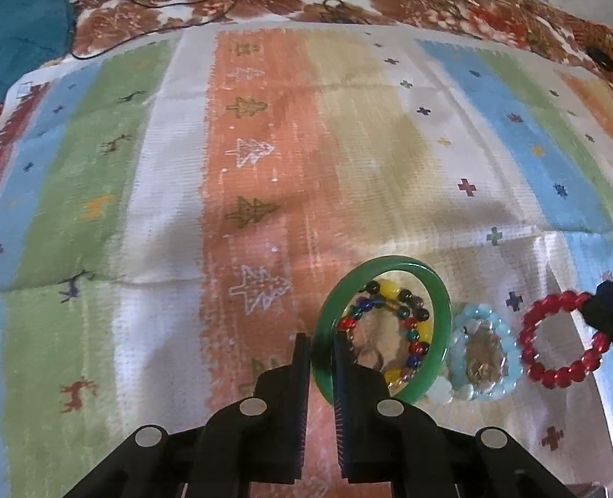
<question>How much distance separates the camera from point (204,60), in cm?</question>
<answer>about 36.9 cm</answer>
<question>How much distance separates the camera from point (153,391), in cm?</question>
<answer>about 18.2 cm</answer>
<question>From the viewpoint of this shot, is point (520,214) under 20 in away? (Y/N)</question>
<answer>Y</answer>
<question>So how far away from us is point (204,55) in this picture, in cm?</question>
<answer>about 37.6 cm</answer>
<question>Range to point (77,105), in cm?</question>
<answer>about 33.7 cm</answer>
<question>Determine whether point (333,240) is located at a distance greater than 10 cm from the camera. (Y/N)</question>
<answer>Y</answer>
